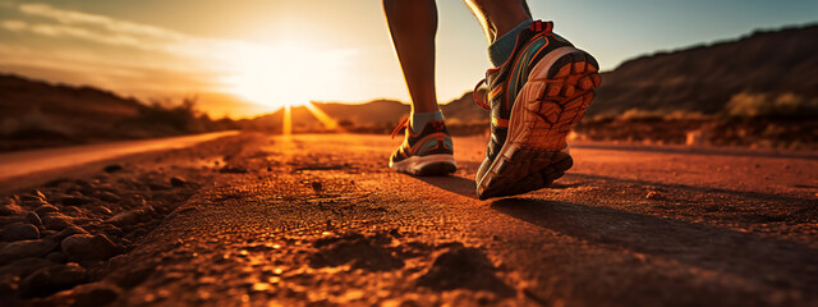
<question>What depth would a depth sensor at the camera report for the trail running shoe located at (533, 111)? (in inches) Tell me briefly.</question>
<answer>24.9 inches from the camera.</answer>
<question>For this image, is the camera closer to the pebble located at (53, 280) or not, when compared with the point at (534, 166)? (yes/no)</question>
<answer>Yes</answer>
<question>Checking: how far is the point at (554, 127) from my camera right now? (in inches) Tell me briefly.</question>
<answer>Estimated at 25.5 inches.</answer>
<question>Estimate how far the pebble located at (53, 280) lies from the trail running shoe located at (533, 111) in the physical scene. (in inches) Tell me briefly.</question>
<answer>About 21.7 inches, straight-line.</answer>
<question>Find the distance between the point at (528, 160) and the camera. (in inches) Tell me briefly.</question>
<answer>Estimated at 25.7 inches.</answer>
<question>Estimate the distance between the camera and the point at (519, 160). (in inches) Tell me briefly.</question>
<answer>It's roughly 25.5 inches from the lens.</answer>
